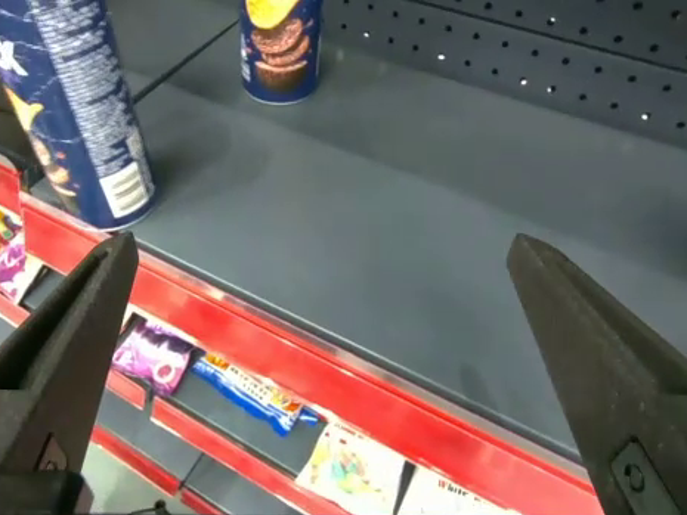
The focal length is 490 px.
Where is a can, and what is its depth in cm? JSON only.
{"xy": [46, 37], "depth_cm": 22.4}
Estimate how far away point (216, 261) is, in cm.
30.9
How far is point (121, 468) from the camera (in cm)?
104.6
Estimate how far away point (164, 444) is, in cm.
104.8
